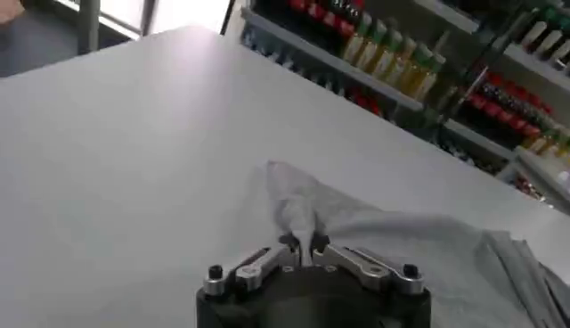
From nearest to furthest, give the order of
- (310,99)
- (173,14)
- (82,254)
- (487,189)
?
1. (82,254)
2. (310,99)
3. (487,189)
4. (173,14)

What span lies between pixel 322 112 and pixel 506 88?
1.251 metres

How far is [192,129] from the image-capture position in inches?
11.69

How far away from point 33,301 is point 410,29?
172.2 centimetres

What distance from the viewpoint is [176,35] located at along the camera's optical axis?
47.2cm

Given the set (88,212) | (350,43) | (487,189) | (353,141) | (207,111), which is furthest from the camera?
(350,43)

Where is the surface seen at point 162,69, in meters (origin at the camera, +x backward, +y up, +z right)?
(-0.365, 0.123, -0.154)

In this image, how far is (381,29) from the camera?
47.69 inches

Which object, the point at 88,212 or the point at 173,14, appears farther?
the point at 173,14

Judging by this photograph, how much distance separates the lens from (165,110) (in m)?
0.301

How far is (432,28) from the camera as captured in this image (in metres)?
1.474

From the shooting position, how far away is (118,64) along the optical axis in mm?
328

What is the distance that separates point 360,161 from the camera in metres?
0.407

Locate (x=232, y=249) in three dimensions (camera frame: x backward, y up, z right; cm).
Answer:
(-20.8, -5.7, -3.7)

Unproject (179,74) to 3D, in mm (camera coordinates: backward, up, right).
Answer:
(-374, 119, -136)

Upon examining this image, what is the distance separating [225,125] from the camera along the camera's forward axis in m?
0.330

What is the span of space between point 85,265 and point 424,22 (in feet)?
5.640

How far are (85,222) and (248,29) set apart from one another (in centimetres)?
153.9

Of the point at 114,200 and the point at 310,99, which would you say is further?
the point at 310,99

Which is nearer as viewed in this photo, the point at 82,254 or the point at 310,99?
the point at 82,254

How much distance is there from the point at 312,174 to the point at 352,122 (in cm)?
22.2

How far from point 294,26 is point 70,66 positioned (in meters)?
1.101

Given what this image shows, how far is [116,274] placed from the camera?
0.529 ft
